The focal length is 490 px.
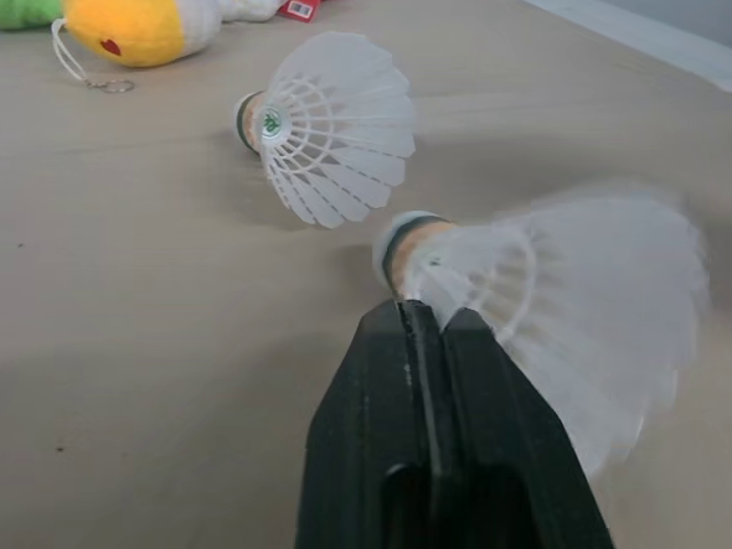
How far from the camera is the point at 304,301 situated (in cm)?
14.1

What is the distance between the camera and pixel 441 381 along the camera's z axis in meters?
0.07

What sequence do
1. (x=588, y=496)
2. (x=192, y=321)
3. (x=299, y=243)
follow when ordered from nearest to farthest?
(x=588, y=496), (x=192, y=321), (x=299, y=243)

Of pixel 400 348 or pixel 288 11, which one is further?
pixel 288 11

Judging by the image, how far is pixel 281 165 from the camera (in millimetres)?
173

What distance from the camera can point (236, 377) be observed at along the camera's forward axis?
112mm

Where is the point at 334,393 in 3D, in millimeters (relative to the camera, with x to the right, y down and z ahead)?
(-4, 17, 69)

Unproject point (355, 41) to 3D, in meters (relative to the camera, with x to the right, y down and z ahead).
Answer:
(-0.003, -0.074, 0.155)

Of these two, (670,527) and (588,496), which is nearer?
(588,496)

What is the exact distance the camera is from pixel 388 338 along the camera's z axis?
75 millimetres

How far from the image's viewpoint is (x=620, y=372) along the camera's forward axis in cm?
10.4

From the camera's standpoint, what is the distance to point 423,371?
0.07m

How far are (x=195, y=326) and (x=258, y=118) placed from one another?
85 millimetres

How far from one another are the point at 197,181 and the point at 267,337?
3.75 inches

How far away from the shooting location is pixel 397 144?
18.1 cm

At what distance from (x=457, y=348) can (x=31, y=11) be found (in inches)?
15.25

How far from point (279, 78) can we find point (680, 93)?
26.0 centimetres

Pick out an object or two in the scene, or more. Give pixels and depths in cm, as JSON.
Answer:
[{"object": "loose shuttlecock", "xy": [334, 128], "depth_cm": 17.6}, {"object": "held shuttlecock", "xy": [558, 307], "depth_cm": 11.5}]
